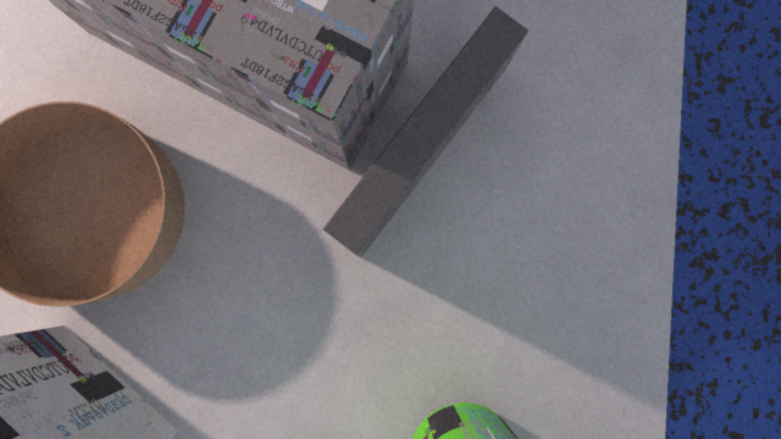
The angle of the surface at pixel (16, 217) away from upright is 90°.
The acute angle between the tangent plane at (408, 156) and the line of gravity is 90°.
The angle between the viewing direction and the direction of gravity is 4°.
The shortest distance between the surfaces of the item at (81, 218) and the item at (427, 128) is 90 mm.
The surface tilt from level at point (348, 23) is 0°.
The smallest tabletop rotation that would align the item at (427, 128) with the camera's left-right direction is 53°.
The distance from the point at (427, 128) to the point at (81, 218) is 222 mm.
